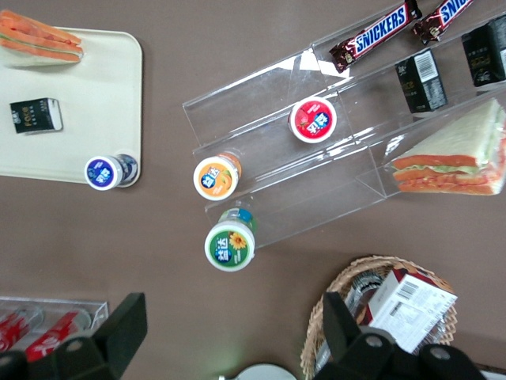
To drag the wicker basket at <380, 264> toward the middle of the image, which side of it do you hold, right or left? Left.
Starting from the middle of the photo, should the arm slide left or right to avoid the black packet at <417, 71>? Left.
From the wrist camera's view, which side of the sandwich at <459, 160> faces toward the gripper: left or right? Left.
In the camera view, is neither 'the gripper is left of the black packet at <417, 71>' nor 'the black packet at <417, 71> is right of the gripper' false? Yes.
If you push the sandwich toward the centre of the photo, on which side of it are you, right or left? Right.
